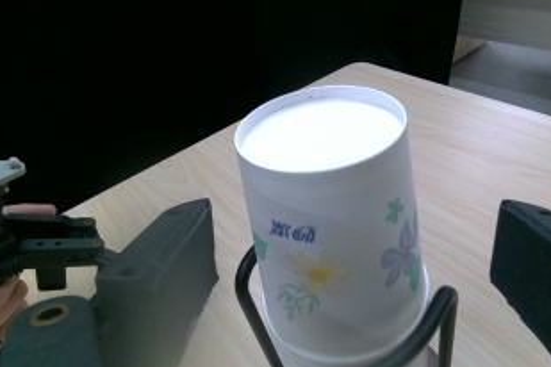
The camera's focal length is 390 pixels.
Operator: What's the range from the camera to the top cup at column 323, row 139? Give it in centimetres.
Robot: 11.9
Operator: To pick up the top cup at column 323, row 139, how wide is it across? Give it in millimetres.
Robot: 55
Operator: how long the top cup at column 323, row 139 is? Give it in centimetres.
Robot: 10.0
